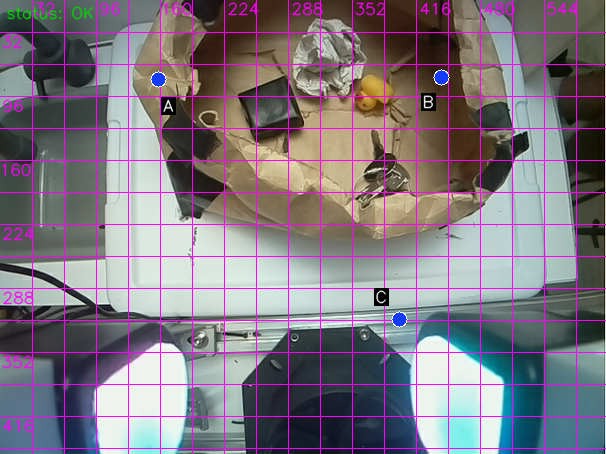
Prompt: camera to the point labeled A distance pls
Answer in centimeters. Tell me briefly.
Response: The camera is 19.9 cm from the point labeled A.

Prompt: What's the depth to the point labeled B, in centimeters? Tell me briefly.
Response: It's about 27.5 cm away.

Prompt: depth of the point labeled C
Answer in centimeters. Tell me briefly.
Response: Its depth is about 28.5 cm.

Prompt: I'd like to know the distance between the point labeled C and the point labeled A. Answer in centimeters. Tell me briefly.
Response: Roughly 27.3 cm in a straight line.

